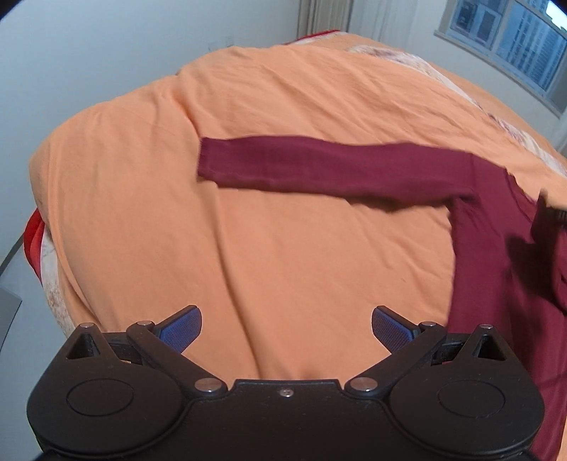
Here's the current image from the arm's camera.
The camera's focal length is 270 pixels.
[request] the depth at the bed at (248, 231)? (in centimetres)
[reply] 30.3cm.
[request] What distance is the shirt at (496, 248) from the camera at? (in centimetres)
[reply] 31.0cm.
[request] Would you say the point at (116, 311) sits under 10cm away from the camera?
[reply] Nope.
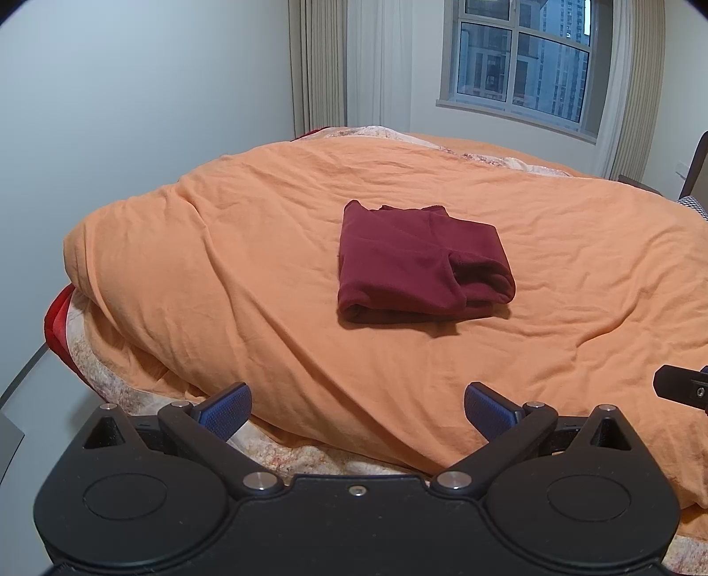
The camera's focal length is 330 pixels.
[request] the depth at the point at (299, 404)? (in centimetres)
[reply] 34.5cm.
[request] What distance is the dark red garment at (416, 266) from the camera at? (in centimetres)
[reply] 44.4cm.
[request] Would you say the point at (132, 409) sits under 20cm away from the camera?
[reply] Nope.
